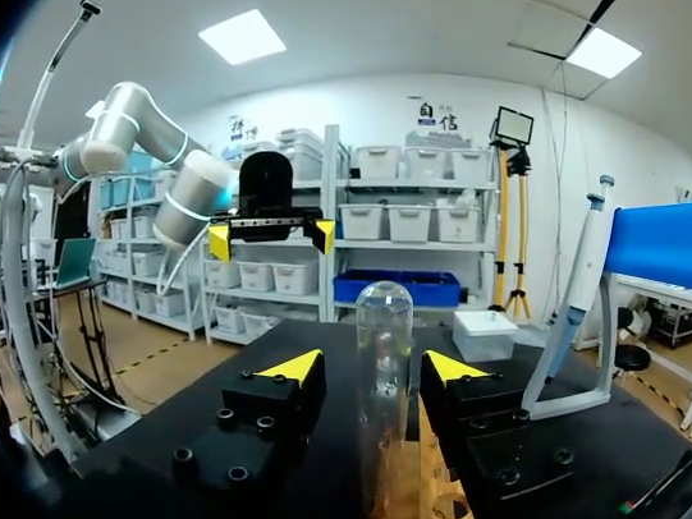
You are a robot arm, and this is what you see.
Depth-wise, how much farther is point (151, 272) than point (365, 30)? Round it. 0.9 m.
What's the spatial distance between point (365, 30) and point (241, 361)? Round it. 2.3 m.
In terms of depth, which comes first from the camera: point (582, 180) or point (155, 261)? Point (582, 180).
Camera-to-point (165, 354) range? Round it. 1.9 m.
